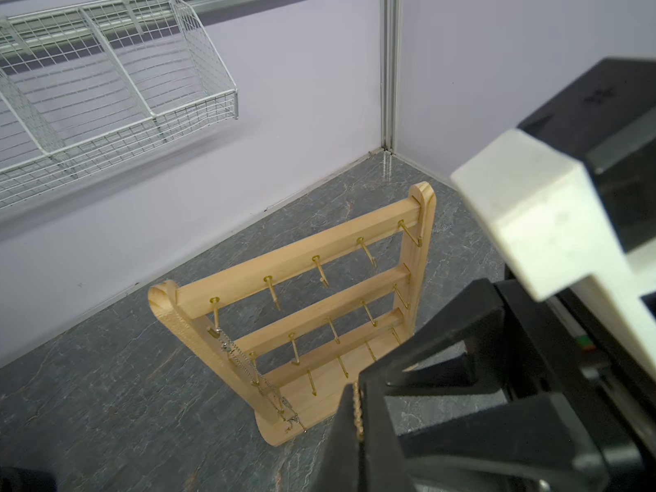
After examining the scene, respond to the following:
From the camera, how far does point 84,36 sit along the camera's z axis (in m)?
0.402

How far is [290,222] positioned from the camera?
66.1cm

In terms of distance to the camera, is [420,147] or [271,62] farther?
[420,147]

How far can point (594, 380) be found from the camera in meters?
0.086

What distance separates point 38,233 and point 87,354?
203 millimetres

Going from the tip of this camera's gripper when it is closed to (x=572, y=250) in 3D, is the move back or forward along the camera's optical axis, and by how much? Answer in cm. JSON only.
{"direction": "back", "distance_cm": 4.0}

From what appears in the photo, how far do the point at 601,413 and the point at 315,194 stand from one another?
674 mm

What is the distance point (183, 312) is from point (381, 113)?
0.757 metres

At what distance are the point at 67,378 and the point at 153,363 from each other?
0.138 metres

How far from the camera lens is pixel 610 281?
58 millimetres

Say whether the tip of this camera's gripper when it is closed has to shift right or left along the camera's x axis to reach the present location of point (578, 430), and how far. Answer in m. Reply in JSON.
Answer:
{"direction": "right", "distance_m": 0.067}

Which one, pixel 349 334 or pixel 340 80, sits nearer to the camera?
pixel 349 334

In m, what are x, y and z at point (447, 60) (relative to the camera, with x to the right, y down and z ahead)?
(0.270, -0.391, 0.590)

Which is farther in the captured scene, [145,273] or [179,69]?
[145,273]

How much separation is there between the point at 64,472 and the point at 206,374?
190 millimetres

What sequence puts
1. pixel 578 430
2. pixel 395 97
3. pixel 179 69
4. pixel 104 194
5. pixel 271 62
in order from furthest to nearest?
pixel 395 97, pixel 271 62, pixel 104 194, pixel 179 69, pixel 578 430

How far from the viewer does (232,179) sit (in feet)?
2.112

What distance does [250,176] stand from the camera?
0.663m

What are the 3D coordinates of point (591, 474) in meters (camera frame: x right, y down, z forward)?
(0.076, 0.061, 0.072)

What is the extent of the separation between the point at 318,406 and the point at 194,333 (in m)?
0.236

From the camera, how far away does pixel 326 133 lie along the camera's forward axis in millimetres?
722

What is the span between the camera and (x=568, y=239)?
0.181ft

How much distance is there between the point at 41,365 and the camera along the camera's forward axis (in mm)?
521

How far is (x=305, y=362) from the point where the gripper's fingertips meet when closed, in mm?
272

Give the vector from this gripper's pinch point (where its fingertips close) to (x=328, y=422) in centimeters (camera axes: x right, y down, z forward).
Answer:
(-0.7, 17.9, 29.1)

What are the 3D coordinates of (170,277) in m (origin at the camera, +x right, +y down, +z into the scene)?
(-0.319, 0.060, 0.605)

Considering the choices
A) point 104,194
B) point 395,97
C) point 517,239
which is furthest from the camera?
point 395,97
